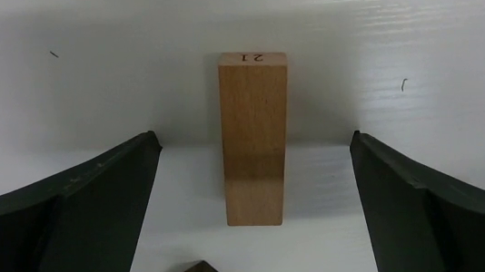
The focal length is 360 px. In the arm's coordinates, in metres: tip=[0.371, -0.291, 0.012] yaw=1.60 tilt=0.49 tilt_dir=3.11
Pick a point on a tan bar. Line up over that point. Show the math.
Tan bar: at (253, 139)
Spot straight below the gripper: (252, 139)
Offset right in the picture ≈ 0.001 m
Offset up in the picture ≈ 0.007 m
Picture right, in the arm's axes = (cos(yaw), sin(yaw)) = (cos(1.60), sin(1.60)) = (-0.029, 1.000)
Picture up, in the arm's axes = (-sin(yaw), cos(yaw)) = (-1.000, -0.029)
Move = offset right × picture right + offset up × picture up = 0.001 × (-0.029, 1.000) + 0.007 × (-1.000, -0.029) = (-0.007, 0.001) m
Goal = tip + move = (0.371, -0.291) + (-0.007, 0.001) = (0.364, -0.290) m
Distance to move = √((-0.007)² + 0.001²) = 0.007 m
Already lined up (within 0.02 m)? 0.007 < 0.02, so yes
